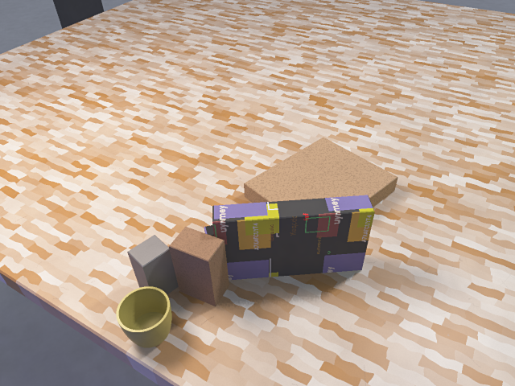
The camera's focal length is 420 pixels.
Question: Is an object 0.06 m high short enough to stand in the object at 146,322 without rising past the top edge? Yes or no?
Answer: No

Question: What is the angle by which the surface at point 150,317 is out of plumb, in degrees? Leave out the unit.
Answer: 89

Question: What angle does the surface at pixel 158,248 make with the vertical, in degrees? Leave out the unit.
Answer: 90

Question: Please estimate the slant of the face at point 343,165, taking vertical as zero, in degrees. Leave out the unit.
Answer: 90

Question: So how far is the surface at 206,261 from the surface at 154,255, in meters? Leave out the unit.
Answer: 0.05

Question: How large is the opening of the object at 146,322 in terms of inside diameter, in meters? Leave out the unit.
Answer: 0.04

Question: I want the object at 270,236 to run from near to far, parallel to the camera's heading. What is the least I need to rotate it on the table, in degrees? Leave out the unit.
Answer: 87

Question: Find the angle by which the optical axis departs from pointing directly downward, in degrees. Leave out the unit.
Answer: 49

